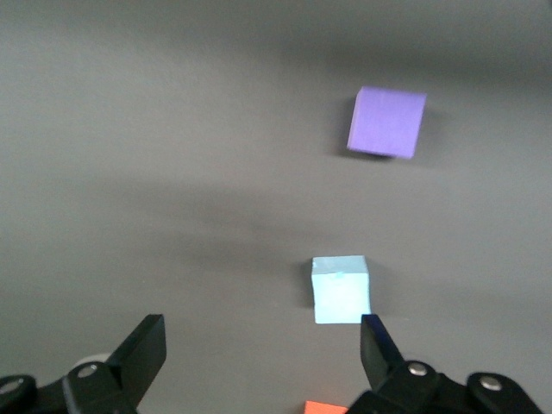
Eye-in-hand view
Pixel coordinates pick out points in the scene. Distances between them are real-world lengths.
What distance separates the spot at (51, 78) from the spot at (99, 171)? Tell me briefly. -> About 13.1 centimetres.
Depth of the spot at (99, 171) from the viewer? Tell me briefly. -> It's about 44.3 centimetres away.
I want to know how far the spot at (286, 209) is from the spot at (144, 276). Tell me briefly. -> Around 22.4 centimetres, point to point.
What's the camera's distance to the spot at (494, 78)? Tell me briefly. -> It's about 35.5 centimetres away.
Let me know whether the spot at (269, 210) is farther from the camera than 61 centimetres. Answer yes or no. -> No.
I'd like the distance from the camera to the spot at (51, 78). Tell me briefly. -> The camera is 42.6 centimetres from the spot at (51, 78).
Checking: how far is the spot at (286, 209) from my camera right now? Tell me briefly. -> It's roughly 41.6 centimetres from the lens.
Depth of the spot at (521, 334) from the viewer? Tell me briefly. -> Estimated at 40.6 centimetres.
